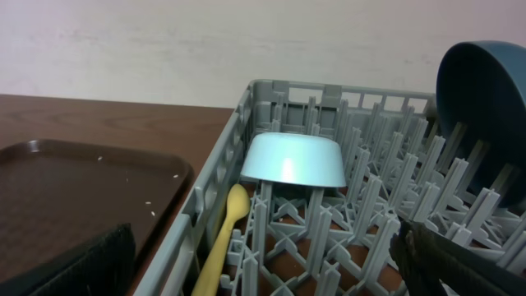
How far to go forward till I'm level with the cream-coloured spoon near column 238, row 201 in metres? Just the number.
0.177
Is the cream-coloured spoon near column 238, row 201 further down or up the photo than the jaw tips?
up
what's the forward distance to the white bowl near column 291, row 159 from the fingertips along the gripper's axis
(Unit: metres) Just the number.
0.155
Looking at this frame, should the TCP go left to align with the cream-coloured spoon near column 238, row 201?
yep
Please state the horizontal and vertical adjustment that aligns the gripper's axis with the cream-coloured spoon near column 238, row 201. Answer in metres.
left: 0.026 and down: 0.110
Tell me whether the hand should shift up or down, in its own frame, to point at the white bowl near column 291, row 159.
down
